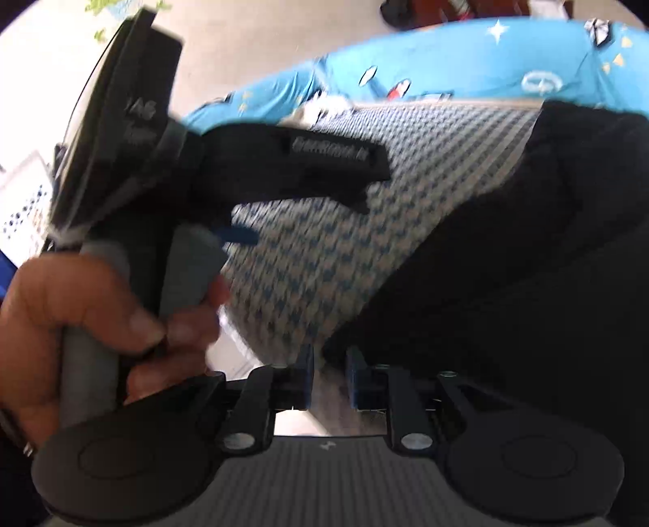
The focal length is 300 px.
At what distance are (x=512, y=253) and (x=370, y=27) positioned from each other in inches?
68.40

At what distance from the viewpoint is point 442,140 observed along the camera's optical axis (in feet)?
1.19

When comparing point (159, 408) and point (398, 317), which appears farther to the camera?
point (398, 317)

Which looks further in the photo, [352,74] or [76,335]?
[352,74]

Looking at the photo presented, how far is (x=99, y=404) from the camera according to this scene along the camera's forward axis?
9.0 centimetres

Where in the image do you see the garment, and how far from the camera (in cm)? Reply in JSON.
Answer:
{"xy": [527, 264], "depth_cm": 16.7}

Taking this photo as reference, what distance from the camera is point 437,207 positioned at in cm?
25.8

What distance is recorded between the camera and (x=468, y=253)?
193 millimetres

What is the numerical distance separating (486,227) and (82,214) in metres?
0.24

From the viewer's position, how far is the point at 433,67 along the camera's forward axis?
18.80 inches

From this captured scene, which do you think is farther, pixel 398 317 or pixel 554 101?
pixel 554 101

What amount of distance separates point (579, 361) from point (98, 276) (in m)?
0.21

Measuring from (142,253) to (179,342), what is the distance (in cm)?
4.1

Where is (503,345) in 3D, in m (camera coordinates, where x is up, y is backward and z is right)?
(-0.034, -0.139, 0.094)

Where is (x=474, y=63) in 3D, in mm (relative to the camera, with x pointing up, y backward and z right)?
(408, -405, 276)

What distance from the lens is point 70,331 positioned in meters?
0.08

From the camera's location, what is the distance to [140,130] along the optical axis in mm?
83

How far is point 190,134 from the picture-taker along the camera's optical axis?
100mm
